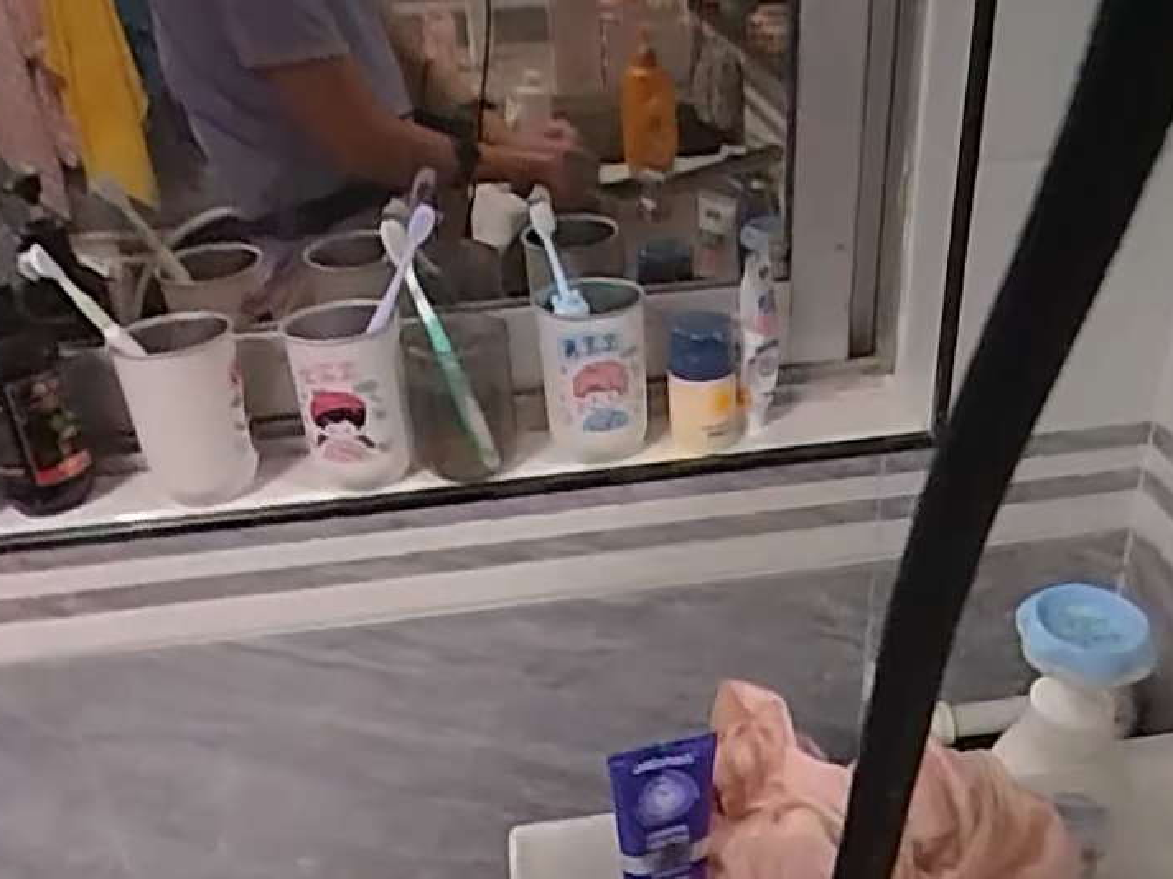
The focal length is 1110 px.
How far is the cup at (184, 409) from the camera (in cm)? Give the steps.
Edge pixels: (166, 314), (201, 506)
True size ~ 13.6 cm
Size in the image = sqrt((201 - 166)**2 + (506 - 314)**2) = 195 px
Distance = focal length * true size / size in the image = 1110 * 13.6 / 195 = 77.4 cm
